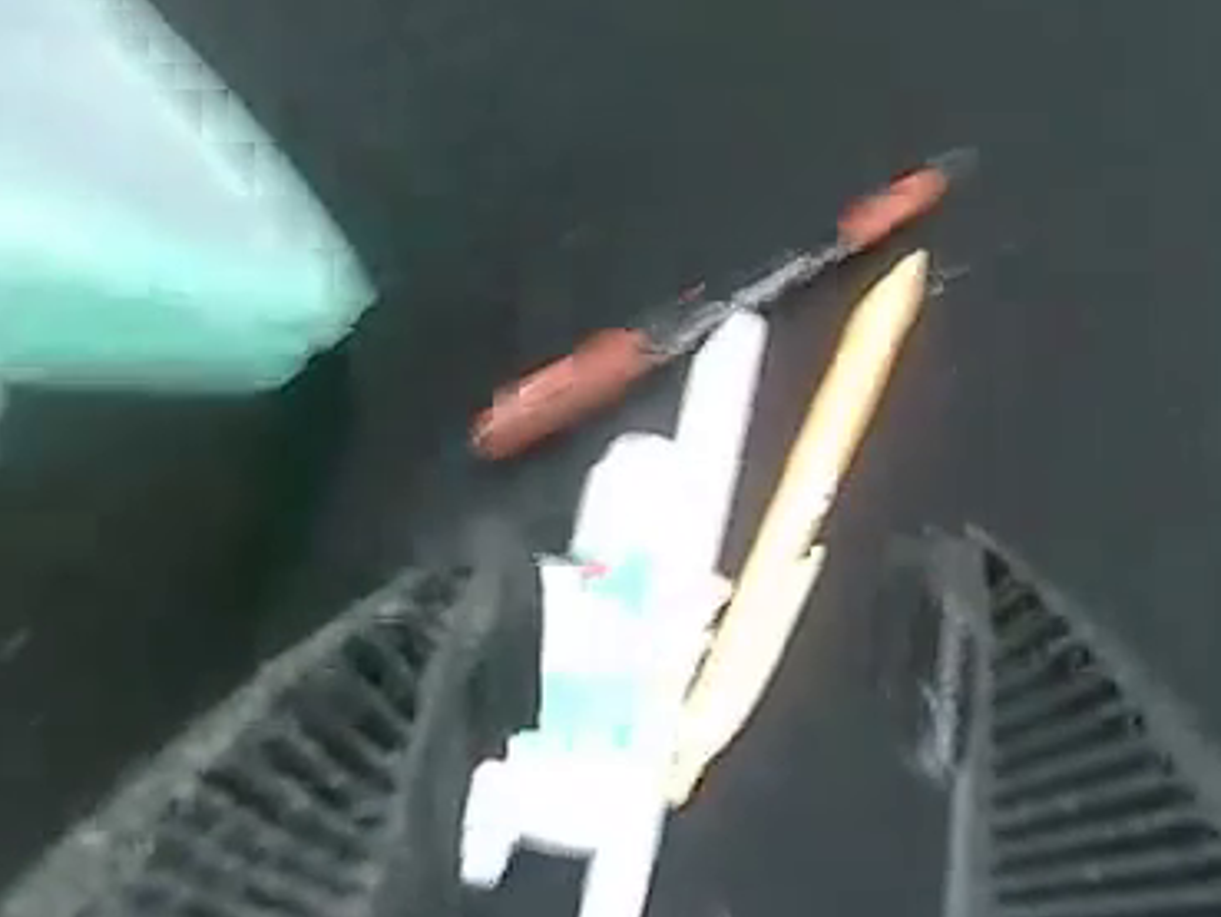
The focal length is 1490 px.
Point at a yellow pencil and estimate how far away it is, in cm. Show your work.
Pixel: (785, 554)
Opposite edges: (684, 800), (910, 255)
Size in the image = √((910 - 684)² + (800 - 255)²) = 590 px
Real size ≈ 14.6 cm
Distance from the camera = focal length · real size / size in the image = 1490 · 14.6 / 590 = 36.9 cm
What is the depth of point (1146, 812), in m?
0.09
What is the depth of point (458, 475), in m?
0.33
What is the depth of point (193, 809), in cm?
9.4
